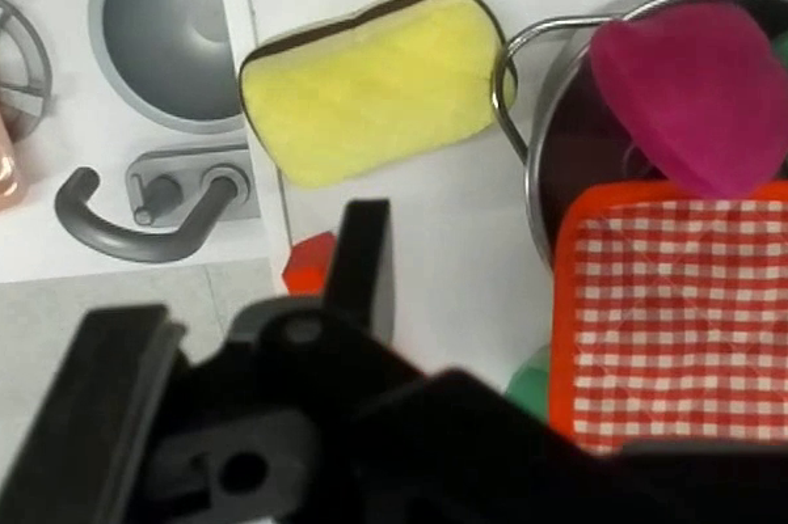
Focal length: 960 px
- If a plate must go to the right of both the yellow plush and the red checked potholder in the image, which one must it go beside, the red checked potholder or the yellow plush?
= the red checked potholder
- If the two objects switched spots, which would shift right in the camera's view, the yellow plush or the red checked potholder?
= the yellow plush
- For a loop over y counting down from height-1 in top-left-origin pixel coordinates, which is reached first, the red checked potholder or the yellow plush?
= the red checked potholder
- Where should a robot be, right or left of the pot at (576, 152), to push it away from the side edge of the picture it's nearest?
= right
